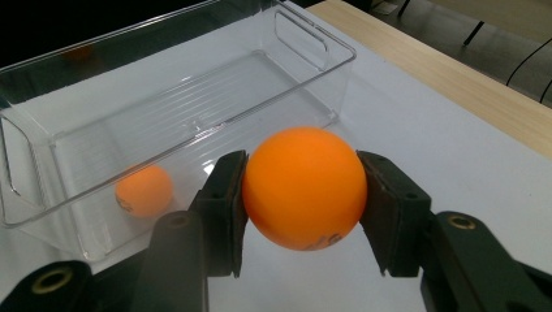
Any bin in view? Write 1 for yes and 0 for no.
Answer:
1
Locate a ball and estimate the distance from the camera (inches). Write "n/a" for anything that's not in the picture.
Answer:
(143, 190), 7.5 inches
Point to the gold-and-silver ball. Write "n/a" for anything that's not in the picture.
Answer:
n/a
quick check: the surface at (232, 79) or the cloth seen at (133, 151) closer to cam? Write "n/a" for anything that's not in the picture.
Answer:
n/a
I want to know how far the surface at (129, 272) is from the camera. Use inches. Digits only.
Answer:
2.5
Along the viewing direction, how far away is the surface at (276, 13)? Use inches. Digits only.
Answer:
11.6
